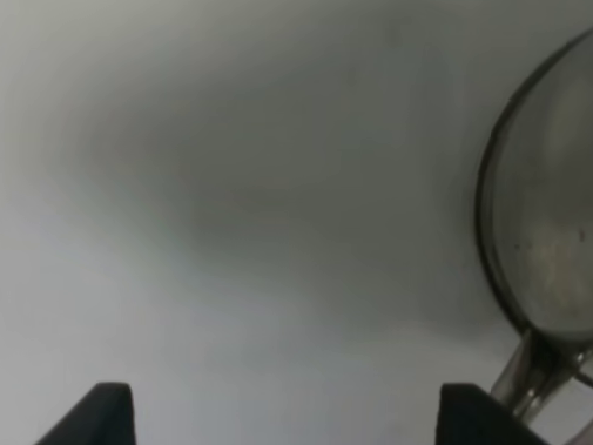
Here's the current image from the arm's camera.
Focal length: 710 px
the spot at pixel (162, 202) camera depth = 19.4 centimetres.
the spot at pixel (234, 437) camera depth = 19.3 centimetres.
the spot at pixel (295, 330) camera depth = 19.1 centimetres.
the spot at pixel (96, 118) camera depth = 19.5 centimetres.
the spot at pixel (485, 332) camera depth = 18.8 centimetres.
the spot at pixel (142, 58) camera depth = 19.4 centimetres.
